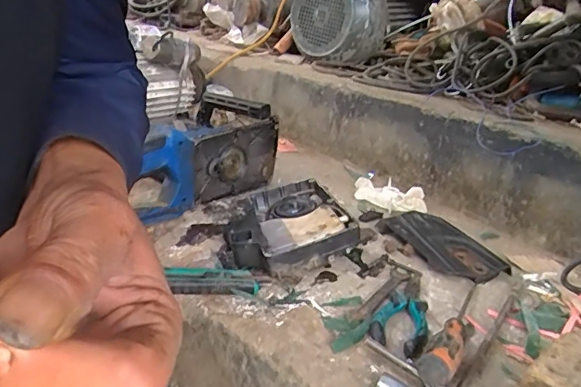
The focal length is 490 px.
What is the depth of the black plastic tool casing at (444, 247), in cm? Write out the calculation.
Edge pixels: (395, 215), (490, 279)
True size ≈ 16.6 cm
Apparent size = √((490 - 395)² + (279 - 215)²) = 115 px
Distance from the camera = focal length × true size / apparent size = 490 × 16.6 / 115 = 70.7 cm
